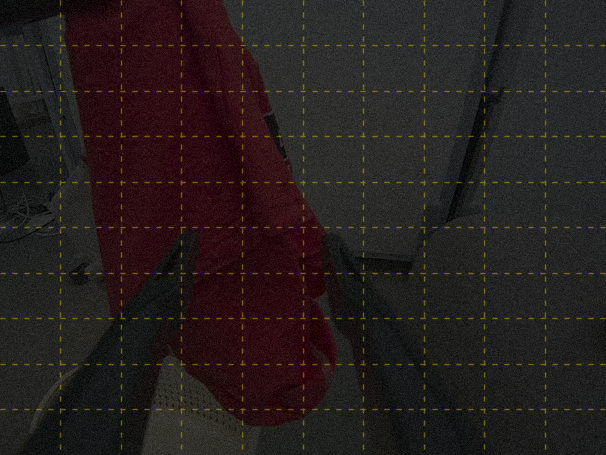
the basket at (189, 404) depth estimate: 50.8 centimeters
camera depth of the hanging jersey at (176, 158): 14.0 centimeters
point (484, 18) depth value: 59.6 centimeters
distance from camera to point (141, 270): 14.2 centimeters
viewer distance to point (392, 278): 91.9 centimeters
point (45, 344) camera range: 63.7 centimeters
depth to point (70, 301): 75.6 centimeters
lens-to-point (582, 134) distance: 67.9 centimeters
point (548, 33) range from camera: 59.5 centimeters
